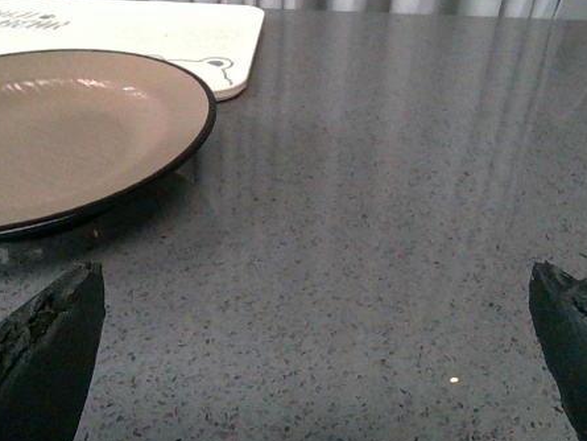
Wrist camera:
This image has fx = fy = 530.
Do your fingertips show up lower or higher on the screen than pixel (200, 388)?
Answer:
Higher.
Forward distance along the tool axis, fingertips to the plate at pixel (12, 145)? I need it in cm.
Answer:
Approx. 21.6 centimeters.
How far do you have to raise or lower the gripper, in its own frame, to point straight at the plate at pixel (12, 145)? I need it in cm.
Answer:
8.9 centimeters down.
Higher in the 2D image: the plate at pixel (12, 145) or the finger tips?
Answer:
The plate at pixel (12, 145).
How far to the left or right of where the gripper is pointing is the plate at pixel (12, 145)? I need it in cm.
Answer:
16.8 centimeters left.
